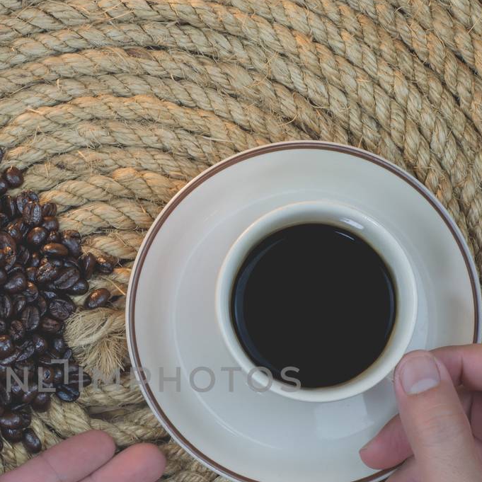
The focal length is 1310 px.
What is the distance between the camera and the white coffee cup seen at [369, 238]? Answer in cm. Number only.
48.9

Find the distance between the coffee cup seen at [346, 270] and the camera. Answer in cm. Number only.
49.9

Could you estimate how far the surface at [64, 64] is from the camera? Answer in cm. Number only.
56.3

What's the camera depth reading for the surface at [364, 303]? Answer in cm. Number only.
50.3

